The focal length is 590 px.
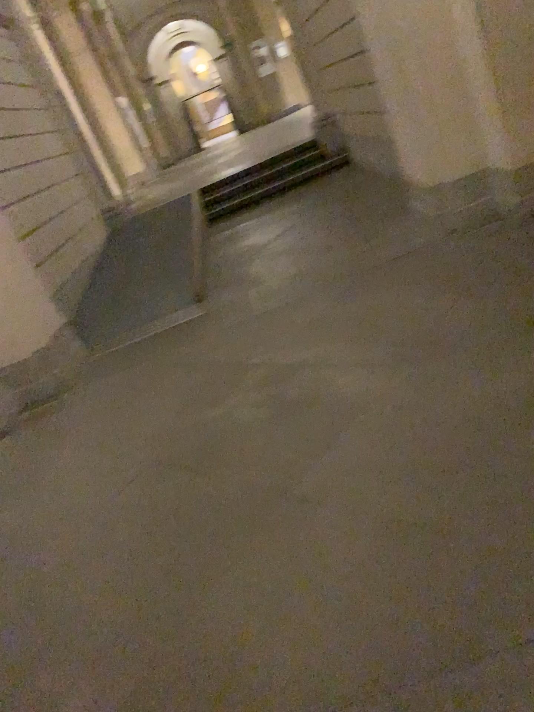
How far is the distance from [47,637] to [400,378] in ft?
5.25

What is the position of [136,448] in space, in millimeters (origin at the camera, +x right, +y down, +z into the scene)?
(-621, 478, 2838)

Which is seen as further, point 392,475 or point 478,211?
point 478,211

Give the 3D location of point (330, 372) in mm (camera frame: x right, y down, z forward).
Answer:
(306, 114, 2756)

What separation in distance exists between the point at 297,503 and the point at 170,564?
1.55ft

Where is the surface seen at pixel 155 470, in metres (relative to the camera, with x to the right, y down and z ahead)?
(-0.48, 0.53, 2.57)

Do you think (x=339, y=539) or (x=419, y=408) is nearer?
(x=339, y=539)

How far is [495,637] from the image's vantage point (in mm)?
1318

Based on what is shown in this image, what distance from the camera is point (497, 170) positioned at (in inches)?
133

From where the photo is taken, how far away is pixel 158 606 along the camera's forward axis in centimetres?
181

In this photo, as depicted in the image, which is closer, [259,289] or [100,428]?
[100,428]

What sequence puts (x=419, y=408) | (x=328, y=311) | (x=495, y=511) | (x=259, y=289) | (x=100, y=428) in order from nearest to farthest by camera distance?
(x=495, y=511) → (x=419, y=408) → (x=100, y=428) → (x=328, y=311) → (x=259, y=289)

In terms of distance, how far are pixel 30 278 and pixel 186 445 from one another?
202 centimetres

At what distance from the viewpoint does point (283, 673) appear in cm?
144

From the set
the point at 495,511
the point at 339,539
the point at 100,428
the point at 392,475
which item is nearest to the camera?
the point at 495,511

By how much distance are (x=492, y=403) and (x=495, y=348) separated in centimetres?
40

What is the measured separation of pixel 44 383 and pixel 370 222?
2.73m

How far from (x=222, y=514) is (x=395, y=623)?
802 mm

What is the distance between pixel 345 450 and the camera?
7.10 feet

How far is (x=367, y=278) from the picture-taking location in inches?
145

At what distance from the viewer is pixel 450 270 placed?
3.30 m

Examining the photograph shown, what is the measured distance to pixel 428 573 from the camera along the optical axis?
1546mm

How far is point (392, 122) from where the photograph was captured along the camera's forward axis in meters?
3.76
